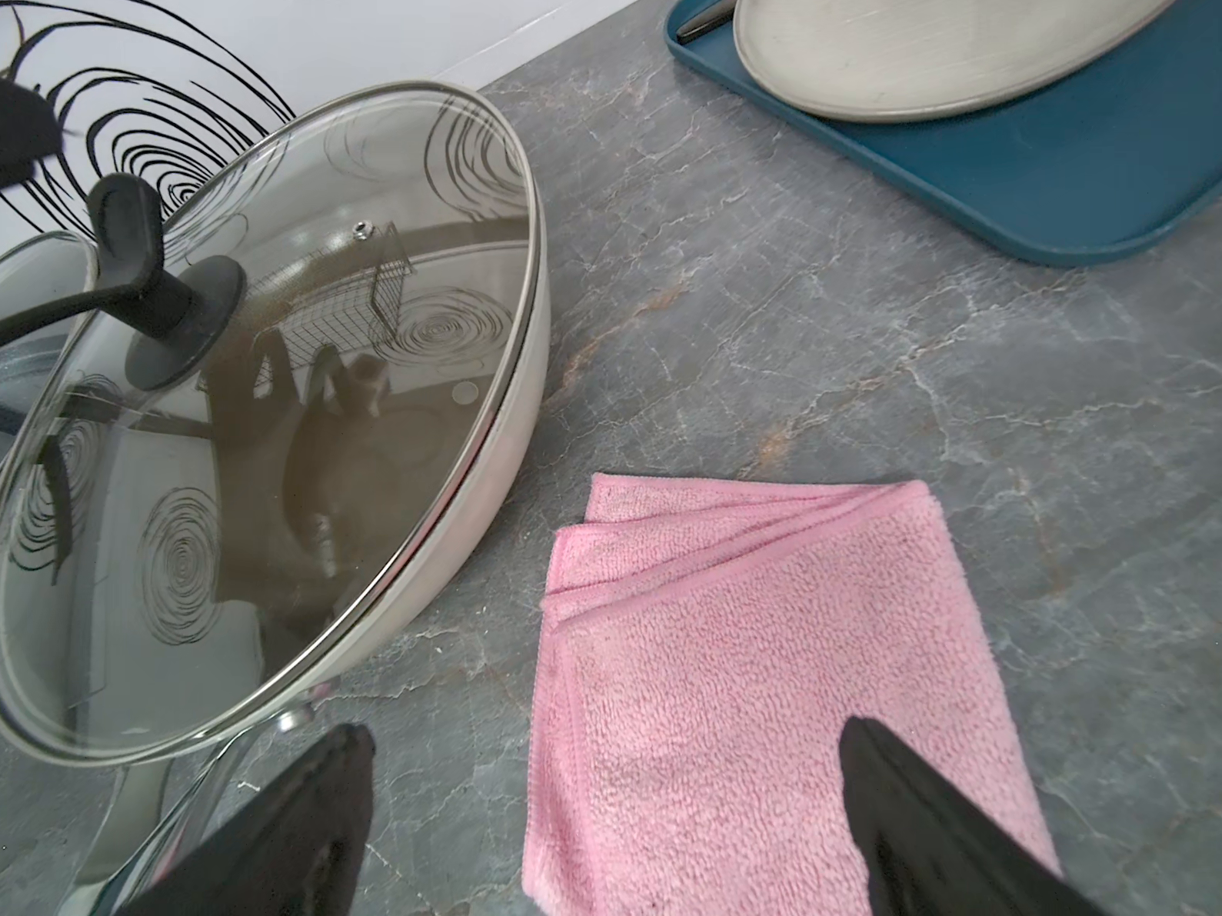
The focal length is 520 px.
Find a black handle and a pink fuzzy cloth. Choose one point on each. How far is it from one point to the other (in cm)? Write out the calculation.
Black handle: pixel (131, 241), depth ≈ 19.4 cm
Pink fuzzy cloth: pixel (724, 671), depth ≈ 18.7 cm
Offset in the image plane ≈ 26.6 cm
Depth offset = 19.4 - 18.7 = 0.7 cm
Straight-line distance = sqrt(offset in the image plane^2 + depth offset^2) = sqrt(26.6^2 + 0.7^2) = 26.6 cm
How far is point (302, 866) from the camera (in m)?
0.074
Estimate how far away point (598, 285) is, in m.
0.295
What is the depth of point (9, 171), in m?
0.158
